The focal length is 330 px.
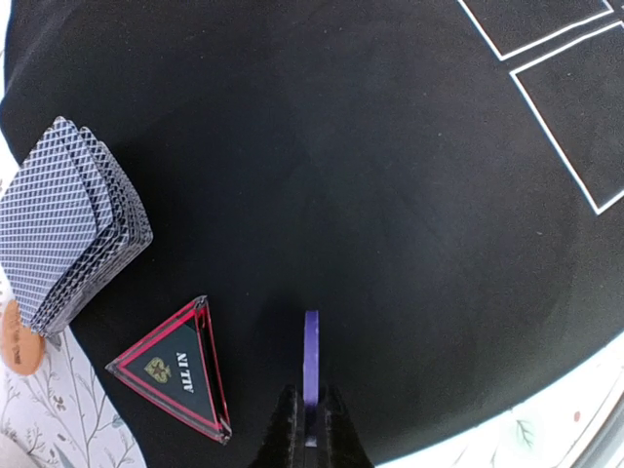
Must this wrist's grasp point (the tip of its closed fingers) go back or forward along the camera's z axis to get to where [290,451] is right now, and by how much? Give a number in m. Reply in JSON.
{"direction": "back", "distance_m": 0.035}

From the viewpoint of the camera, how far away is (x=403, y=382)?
117 mm

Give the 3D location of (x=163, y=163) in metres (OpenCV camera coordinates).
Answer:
(-0.064, -0.029, 0.134)

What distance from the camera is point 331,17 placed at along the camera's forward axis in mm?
124

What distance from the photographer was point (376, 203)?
0.400ft

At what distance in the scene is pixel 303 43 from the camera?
0.125 meters

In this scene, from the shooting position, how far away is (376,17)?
121 mm

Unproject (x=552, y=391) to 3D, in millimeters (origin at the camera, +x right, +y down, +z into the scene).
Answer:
(115, 76, 115)

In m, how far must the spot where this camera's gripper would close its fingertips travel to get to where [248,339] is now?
0.044

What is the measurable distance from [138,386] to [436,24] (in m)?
0.213

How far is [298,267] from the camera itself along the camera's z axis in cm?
12.7

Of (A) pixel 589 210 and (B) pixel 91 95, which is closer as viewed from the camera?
(A) pixel 589 210

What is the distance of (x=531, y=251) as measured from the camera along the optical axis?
10.8cm

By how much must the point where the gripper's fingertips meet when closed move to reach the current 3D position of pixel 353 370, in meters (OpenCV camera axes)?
(0.017, 0.003, 0.028)

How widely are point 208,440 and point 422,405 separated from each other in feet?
0.326

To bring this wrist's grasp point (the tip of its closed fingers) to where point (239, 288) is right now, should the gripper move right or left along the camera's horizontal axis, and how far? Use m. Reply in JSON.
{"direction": "left", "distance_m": 0.028}

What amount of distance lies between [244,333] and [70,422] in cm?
15.2

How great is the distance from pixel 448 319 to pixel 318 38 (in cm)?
12.5

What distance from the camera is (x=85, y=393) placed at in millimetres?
147

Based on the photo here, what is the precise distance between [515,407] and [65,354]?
238 mm

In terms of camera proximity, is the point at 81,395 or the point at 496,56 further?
the point at 81,395

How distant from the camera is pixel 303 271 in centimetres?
12.6

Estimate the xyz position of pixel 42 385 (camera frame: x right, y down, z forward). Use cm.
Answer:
(-17.5, 10.2, 15.3)

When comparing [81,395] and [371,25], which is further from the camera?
[81,395]

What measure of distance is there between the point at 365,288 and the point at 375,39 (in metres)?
0.102
